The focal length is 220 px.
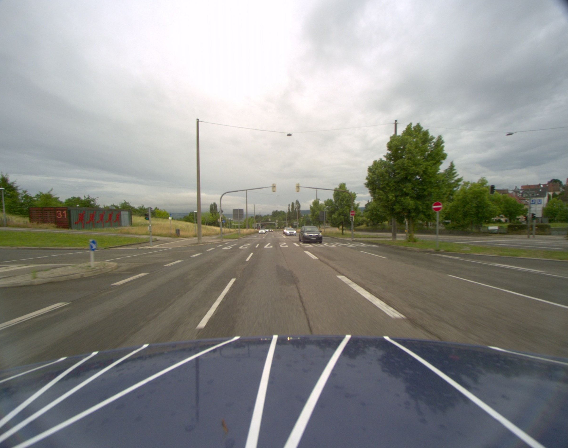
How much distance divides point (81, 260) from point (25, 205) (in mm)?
34985

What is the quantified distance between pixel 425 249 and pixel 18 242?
27.9m

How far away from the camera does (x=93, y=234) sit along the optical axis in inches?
889

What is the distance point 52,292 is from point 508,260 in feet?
56.9

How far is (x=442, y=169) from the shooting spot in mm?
15895

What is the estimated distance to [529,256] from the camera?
37.3 ft

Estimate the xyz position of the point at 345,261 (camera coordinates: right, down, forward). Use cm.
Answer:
(282, 173, 998)

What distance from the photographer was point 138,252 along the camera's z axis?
47.8 ft

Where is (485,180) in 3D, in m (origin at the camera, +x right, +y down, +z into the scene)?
(30.36, -6.56, 33.91)

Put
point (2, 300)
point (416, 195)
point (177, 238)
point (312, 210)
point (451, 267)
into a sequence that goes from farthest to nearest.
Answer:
point (312, 210), point (177, 238), point (416, 195), point (451, 267), point (2, 300)

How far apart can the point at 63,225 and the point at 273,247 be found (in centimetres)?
2805

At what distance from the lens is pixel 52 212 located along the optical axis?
2529 centimetres

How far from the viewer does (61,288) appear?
19.3ft

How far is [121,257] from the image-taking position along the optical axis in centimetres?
1196

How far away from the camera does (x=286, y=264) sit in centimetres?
927

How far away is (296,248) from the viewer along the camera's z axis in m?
16.1

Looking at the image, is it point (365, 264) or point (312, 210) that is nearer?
point (365, 264)

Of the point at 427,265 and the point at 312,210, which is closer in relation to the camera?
the point at 427,265

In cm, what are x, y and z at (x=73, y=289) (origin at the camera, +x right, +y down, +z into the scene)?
(-603, 187, 591)

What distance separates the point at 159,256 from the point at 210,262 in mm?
4410

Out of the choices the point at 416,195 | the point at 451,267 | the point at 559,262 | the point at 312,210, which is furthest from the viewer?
the point at 312,210

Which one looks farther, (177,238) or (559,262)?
(177,238)

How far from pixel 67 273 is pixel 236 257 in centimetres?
676
